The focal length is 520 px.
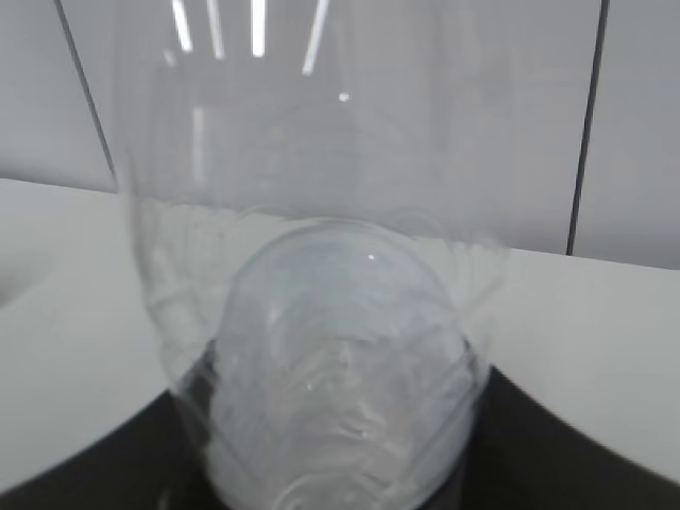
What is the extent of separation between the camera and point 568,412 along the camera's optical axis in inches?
9.55

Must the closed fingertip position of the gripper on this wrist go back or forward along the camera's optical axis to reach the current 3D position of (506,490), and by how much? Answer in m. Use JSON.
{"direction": "back", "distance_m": 0.060}

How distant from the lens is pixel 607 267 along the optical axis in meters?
0.334

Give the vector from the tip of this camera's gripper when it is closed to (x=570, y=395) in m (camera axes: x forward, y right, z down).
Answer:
(0.130, 0.110, 0.051)

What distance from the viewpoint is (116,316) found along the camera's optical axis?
0.350m

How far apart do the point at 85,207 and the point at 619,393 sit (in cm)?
47.1

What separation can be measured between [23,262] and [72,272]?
2.18 inches

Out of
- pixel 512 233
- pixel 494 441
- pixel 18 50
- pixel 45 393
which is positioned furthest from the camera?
pixel 18 50

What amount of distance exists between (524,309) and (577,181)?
95mm

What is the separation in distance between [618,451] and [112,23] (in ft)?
1.434

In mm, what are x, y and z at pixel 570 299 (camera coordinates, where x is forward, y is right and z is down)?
(312, 135, 38)

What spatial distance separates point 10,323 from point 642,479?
15.56 inches

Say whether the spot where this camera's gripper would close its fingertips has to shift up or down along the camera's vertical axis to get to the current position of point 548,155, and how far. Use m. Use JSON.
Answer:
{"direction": "up", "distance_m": 0.077}

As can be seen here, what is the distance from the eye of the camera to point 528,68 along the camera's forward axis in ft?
1.043

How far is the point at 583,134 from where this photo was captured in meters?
0.320

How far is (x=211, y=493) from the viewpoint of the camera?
78 mm

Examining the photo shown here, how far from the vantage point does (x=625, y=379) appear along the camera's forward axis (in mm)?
256

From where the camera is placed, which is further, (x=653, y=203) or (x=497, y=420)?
(x=653, y=203)

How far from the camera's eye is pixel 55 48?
452 mm

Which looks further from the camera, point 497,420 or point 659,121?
point 659,121

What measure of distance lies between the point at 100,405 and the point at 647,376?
0.918 ft

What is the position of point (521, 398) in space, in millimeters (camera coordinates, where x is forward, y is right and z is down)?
(82, 28, 25)

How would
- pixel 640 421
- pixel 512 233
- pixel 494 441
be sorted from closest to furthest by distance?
pixel 494 441
pixel 640 421
pixel 512 233

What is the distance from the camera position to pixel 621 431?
0.758 feet

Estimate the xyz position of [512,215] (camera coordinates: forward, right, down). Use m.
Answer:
(0.367, 0.119, -0.015)

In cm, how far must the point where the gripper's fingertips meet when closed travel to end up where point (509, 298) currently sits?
22.2

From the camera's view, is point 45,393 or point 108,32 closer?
point 45,393
